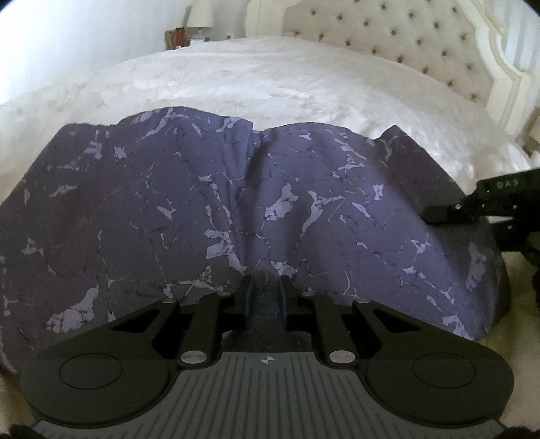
Q1. What's the distance from my viewpoint to the headboard at x=405, y=40 in millimeters?
A1. Approx. 894 mm.

Q2. Estimate, in the real 3D scene, the distance from the white bed at x=270, y=84 to the headboard at x=405, y=40. [millimeters]
A2. Approx. 1057 mm.

Q3. Between pixel x=196, y=331 and the white bed at x=270, y=84, which is further from where the shot was taken?
A3. The white bed at x=270, y=84.

Q4. What's the extra depth of pixel x=309, y=79 beyond pixel x=146, y=128 in millimeters?
A4. Approx. 360 mm.

Q5. Next, the distance between pixel x=88, y=59 and pixel x=146, y=128. [millimeters]
A5. Approx. 1387 mm.

